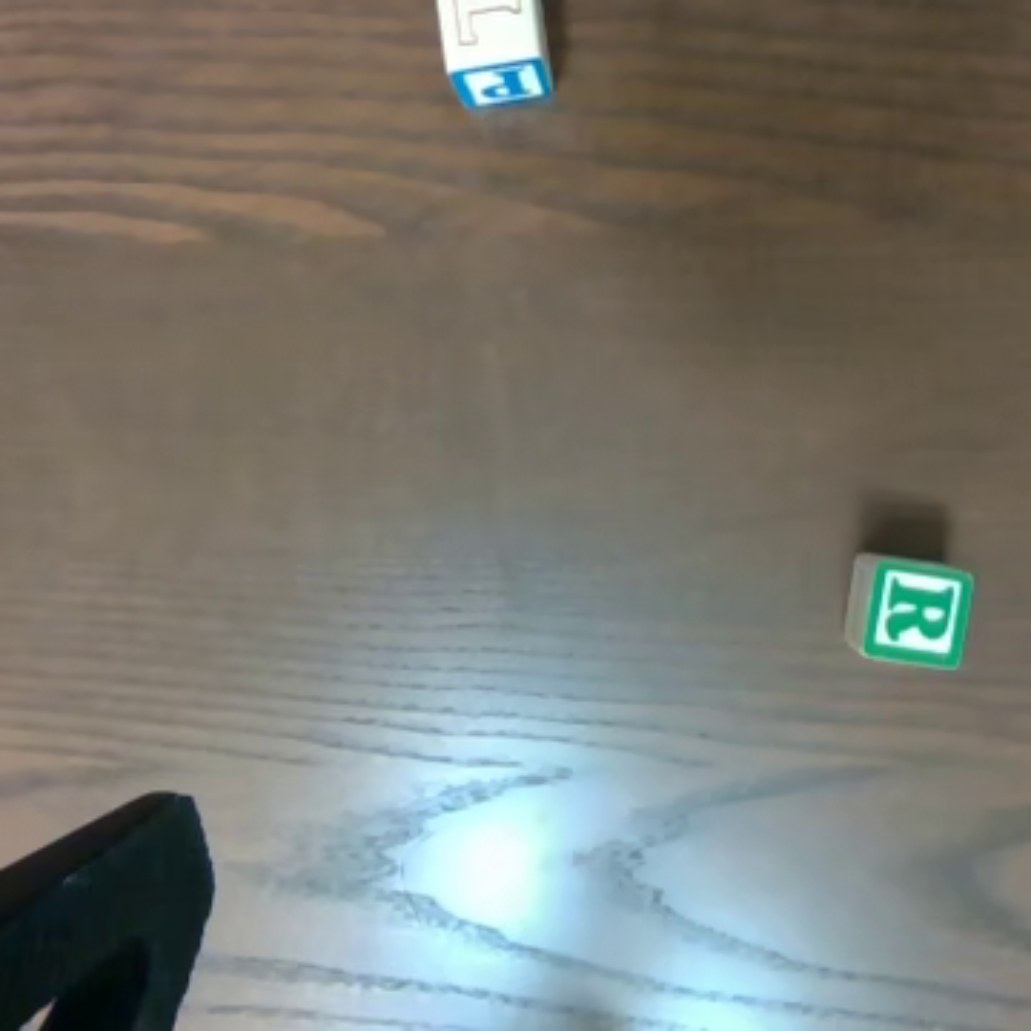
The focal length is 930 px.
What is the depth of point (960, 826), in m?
0.311
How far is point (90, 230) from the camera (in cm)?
31.9
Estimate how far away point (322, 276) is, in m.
0.315
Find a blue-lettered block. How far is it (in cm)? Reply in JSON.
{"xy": [496, 47], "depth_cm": 28.0}
